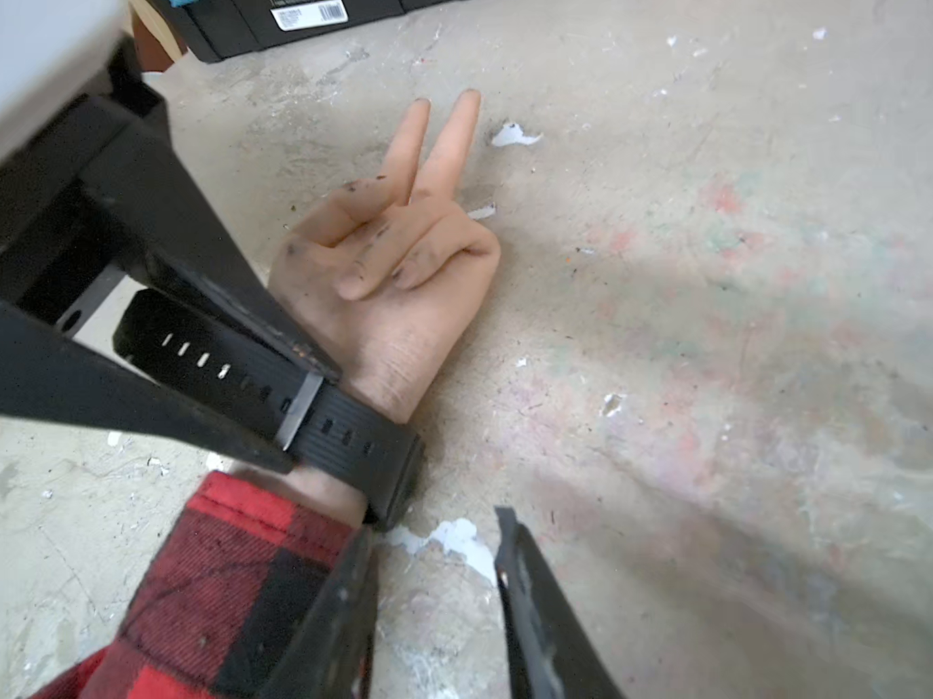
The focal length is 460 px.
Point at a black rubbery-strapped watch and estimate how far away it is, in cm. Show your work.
Pixel: (204, 358)
Opposite edges: (130, 304), (412, 490)
Apparent size = √((412 - 130)² + (490 - 304)²) = 338 px
Physical size ≈ 10.6 cm
Distance from the camera = focal length × physical size / apparent size = 460 × 10.6 / 338 = 14.4 cm
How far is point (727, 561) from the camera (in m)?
0.133
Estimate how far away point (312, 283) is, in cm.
17.1
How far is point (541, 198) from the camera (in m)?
0.241
